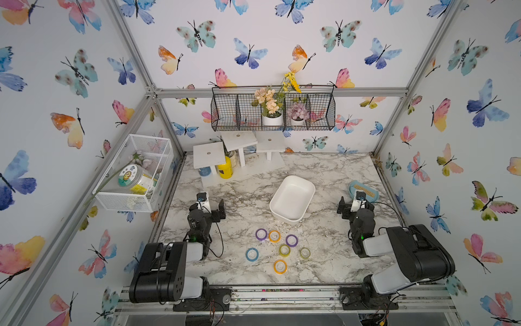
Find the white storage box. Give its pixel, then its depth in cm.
(292, 200), 102.2 cm
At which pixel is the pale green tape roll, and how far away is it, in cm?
(305, 252), 86.4 cm
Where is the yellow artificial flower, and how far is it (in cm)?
(292, 81), 82.9 cm
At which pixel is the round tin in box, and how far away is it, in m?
(132, 175), 0.642 m
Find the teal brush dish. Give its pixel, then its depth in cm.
(371, 194), 103.9 cm
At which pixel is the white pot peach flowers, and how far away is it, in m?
(270, 101), 0.820 m
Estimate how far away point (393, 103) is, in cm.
102.4
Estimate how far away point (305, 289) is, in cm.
78.4
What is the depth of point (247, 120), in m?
1.133
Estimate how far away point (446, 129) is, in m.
0.772
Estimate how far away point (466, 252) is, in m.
0.688
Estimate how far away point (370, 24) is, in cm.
76.9
